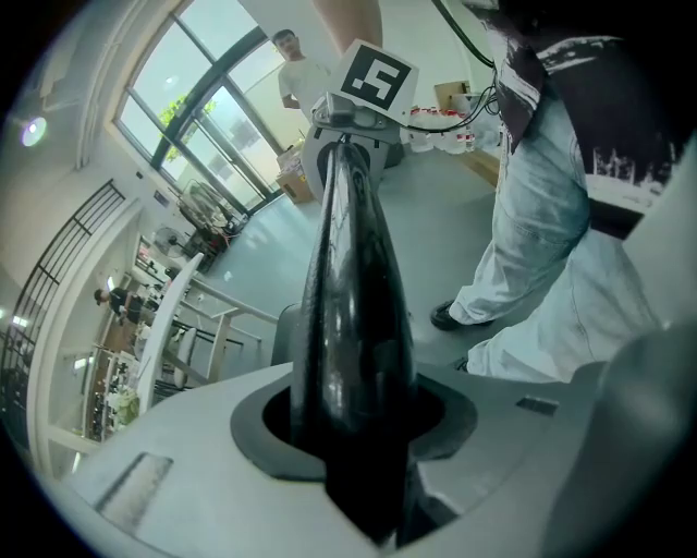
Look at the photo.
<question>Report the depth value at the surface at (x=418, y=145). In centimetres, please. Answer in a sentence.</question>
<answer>The camera sees the surface at (x=418, y=145) at a depth of 173.2 centimetres.</answer>
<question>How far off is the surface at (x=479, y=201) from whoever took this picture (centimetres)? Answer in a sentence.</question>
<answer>The depth of the surface at (x=479, y=201) is 105.2 centimetres.</answer>
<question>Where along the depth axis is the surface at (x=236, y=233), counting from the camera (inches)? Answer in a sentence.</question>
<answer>The depth of the surface at (x=236, y=233) is 128.5 inches.</answer>
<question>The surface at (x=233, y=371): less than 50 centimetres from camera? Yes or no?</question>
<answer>No.</answer>
